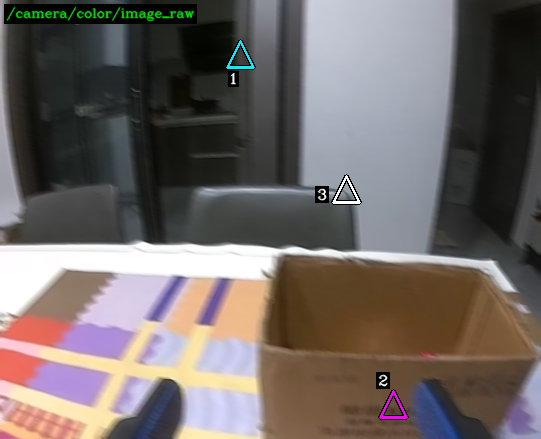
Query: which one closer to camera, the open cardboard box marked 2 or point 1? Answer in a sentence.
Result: It looks like the open cardboard box marked 2 is nearer.
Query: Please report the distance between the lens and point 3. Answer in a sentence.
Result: I'd say 1.43 meters.
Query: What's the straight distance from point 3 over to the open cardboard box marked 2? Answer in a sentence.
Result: I'd say 1.24 meters.
